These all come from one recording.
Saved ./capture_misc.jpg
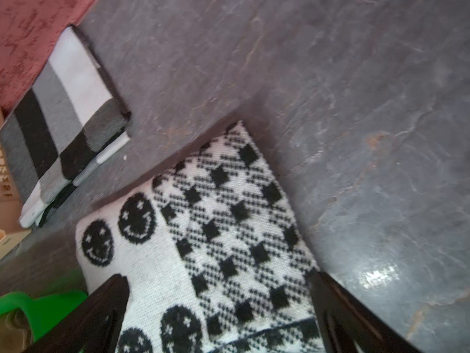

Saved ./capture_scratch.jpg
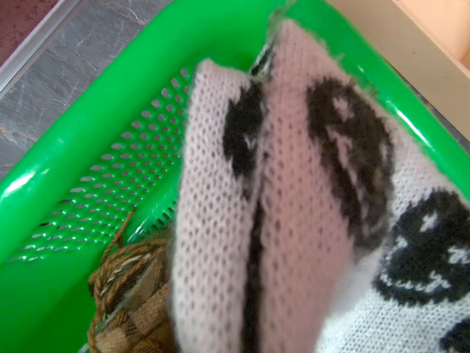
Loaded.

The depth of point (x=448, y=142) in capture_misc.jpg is 20.8 centimeters.
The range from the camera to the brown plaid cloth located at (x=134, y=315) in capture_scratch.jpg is 14.1 centimeters.
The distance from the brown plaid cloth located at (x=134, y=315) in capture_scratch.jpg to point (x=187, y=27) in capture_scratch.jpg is 16.1 centimeters.
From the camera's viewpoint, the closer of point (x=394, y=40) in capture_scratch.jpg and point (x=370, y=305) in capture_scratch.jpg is point (x=370, y=305) in capture_scratch.jpg.
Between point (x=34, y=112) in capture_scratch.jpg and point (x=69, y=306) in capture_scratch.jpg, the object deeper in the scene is point (x=34, y=112) in capture_scratch.jpg.
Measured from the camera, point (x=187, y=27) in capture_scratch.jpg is 10.1 centimeters away.
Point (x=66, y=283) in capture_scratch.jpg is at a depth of 15.7 centimeters.
